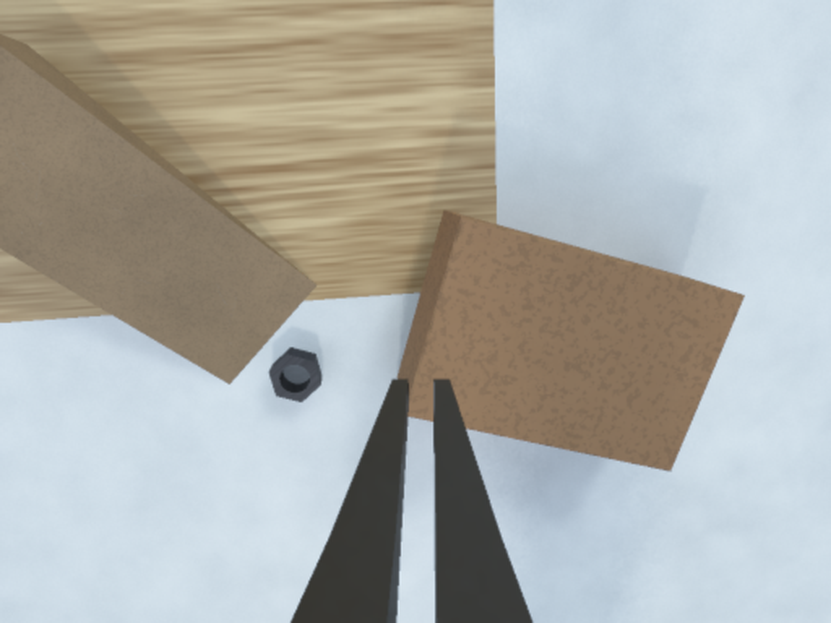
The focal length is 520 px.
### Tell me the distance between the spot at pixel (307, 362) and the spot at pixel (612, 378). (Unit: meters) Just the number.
0.121

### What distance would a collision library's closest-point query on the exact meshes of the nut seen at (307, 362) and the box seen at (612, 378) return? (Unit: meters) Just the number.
0.033

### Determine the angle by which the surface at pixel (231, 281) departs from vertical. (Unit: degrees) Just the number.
78

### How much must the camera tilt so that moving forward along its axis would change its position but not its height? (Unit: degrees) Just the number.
75

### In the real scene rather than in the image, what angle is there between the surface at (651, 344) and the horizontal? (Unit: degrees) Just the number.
0

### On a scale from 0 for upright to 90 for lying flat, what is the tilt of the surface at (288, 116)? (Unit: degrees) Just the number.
90

